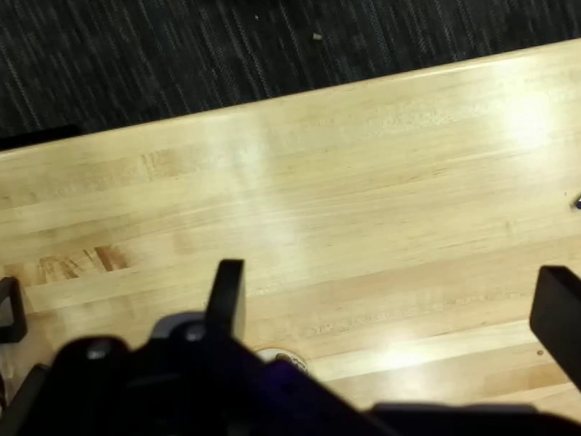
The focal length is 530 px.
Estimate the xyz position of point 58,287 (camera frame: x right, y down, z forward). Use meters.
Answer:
(-0.230, 0.069, 0.524)

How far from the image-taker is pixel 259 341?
1.763 feet

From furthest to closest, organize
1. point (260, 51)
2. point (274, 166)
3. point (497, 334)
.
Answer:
point (260, 51) > point (497, 334) > point (274, 166)

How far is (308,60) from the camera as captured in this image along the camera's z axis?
53.25 inches

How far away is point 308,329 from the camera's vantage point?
0.535m

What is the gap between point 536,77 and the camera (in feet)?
1.602

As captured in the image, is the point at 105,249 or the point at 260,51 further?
the point at 260,51

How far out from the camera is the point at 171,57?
4.414 feet

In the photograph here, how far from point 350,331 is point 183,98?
99.5cm

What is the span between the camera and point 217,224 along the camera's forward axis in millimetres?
513

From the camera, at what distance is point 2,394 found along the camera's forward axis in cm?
53.8

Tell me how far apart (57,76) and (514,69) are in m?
1.201

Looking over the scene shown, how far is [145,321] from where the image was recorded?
1.747ft

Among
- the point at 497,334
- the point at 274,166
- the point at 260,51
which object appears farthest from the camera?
the point at 260,51

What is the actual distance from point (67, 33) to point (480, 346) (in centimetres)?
124.2

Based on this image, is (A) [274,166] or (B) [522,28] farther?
(B) [522,28]

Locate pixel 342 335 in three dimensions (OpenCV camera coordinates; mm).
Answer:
(53, 120, 536)

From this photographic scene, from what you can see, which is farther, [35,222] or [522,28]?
[522,28]

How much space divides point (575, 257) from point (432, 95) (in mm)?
217

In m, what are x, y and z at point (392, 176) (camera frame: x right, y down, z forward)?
(0.097, -0.040, 0.505)

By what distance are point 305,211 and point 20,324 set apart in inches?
12.01

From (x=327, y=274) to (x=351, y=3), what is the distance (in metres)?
1.006

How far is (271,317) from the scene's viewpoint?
0.532 m
